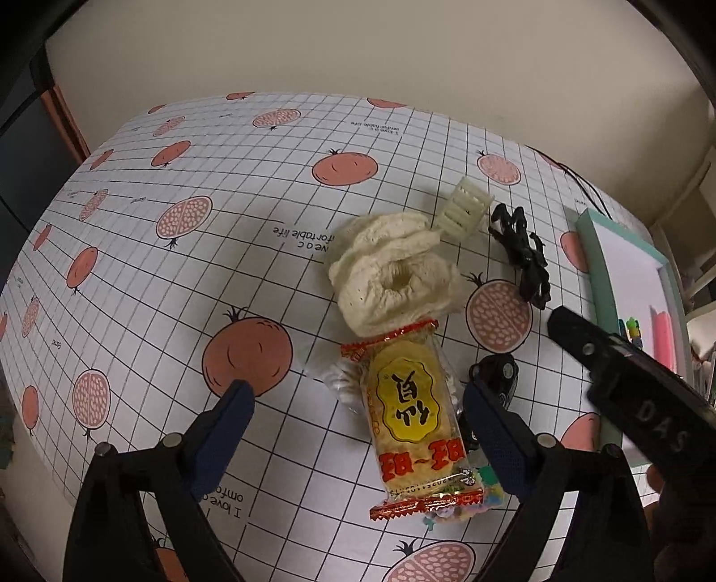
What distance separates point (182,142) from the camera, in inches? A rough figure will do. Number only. 12
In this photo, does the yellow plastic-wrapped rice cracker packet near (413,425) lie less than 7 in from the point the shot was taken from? Yes
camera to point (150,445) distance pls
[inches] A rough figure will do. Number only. 6
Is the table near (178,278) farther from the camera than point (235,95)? No
